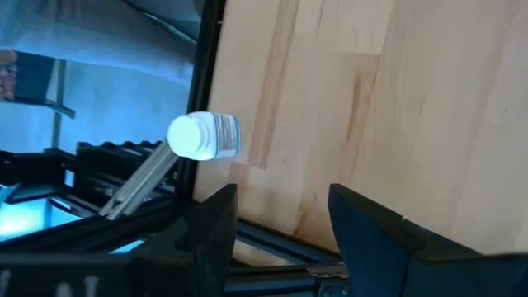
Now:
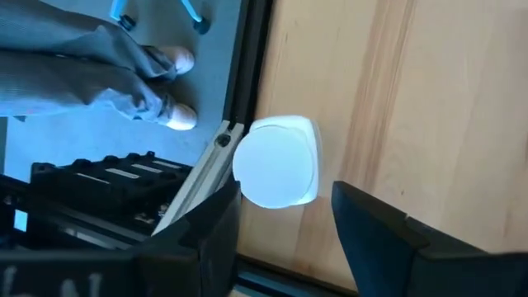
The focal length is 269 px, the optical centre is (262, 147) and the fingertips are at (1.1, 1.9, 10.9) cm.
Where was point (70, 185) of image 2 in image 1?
[101, 157]
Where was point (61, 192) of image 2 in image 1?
[95, 161]
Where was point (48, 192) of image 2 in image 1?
[87, 161]
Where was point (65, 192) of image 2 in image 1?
[97, 161]
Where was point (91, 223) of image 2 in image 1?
[115, 181]
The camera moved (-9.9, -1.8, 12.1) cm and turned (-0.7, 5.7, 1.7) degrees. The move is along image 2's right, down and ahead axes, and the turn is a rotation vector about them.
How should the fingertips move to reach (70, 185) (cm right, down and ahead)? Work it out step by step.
Same point in image 1: (101, 157)
Lens distortion: small
Without the rotation = (101, 157) rotated by (0.7, -5.7, -1.7) degrees = (63, 160)
Shift in y = 160 - 185 = -25 px
Pixels from centre = 160 - 147 = 13 px
Depth = (focal length · move down - pixels from centre · move ahead) / shift = (269 · (-1.8) - 13 · 12.1) / (-25) = (-484.2 - 157.3) / (-25) = -641.5 / (-25) = 25.7 cm
Right of the camera ≈ -18.7 cm
Down from the camera ≈ 3.6 cm
From the fingertips = (right, down, depth) - fingertips = (-18.7, 3.6, 25.7) - (1.1, 1.9, 10.9) = (-19.8, 1.7, 14.8) cm
Is that point where the fingertips would close? no
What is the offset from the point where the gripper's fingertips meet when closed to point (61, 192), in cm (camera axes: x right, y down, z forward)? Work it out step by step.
Same point in image 1: (95, 161)
Lens distortion: small
Without the rotation = (95, 161) rotated by (0.7, -5.7, -1.7) degrees = (56, 164)
Shift in y = 164 - 192 = -28 px
Pixels from centre = 164 - 147 = 17 px
Depth = (focal length · move down - pixels from centre · move ahead) / shift = (269 · (-1.8) - 17 · 12.1) / (-28) = (-484.2 - 205.7) / (-28) = -689.9 / (-28) = 24.6 cm
Right of the camera ≈ -18.7 cm
Down from the camera ≈ 4.2 cm
From the fingertips = (right, down, depth) - fingertips = (-18.7, 4.2, 24.6) - (1.1, 1.9, 10.9) = (-19.8, 2.3, 13.7) cm
Is that point where the fingertips would close? no
